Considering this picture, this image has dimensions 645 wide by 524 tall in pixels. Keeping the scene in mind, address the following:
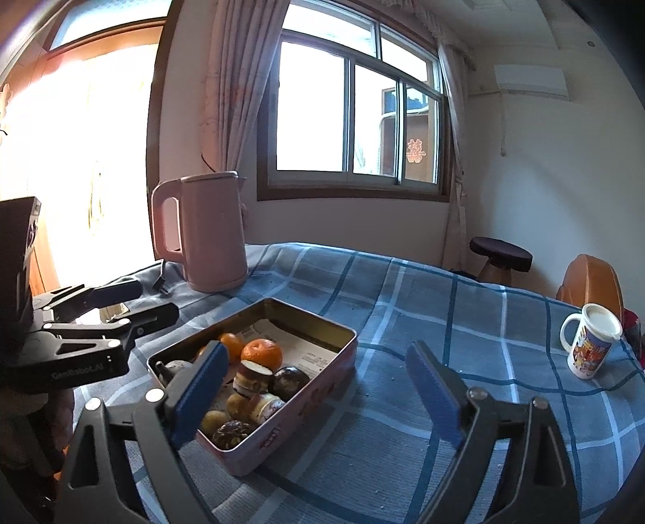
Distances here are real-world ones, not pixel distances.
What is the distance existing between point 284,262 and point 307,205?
0.914 m

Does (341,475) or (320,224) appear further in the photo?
(320,224)

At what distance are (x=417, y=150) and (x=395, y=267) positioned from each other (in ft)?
6.362

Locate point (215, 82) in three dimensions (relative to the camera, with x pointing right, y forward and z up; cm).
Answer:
(-43.3, 76.5, 84.7)

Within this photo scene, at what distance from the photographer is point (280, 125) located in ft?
3.865

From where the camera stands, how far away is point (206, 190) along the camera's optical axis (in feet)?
1.305

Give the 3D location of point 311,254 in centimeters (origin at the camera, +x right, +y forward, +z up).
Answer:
(-0.8, 51.9, 4.5)

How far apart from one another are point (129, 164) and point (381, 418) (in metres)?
1.313

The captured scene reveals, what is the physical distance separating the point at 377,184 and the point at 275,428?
5.753 ft

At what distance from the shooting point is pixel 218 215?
1.401 feet

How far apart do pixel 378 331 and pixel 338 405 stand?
5.60 inches

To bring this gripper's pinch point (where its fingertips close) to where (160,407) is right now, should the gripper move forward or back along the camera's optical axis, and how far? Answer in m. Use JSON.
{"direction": "back", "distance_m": 0.065}

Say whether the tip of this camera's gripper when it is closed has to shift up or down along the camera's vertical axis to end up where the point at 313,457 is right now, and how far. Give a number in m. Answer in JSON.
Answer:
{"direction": "down", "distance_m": 0.121}

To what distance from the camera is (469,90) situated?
1677mm

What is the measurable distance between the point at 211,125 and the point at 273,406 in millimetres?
1099

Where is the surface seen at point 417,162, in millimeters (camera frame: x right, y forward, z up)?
(913, 1906, 1011)

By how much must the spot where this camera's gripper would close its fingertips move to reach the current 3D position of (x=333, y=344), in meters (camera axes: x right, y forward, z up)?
(0.023, 0.183, -0.053)

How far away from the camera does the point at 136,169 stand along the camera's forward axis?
858 mm

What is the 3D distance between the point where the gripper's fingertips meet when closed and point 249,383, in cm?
12.2

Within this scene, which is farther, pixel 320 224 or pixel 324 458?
pixel 320 224

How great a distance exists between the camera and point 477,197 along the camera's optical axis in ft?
6.796

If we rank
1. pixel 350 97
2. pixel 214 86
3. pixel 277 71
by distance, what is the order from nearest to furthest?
1. pixel 214 86
2. pixel 277 71
3. pixel 350 97

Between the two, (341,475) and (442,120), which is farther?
(442,120)

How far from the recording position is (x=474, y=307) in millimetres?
360

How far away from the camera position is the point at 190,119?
0.853m

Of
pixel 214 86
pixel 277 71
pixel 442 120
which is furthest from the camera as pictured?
pixel 442 120

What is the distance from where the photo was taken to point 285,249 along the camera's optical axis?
0.547 meters
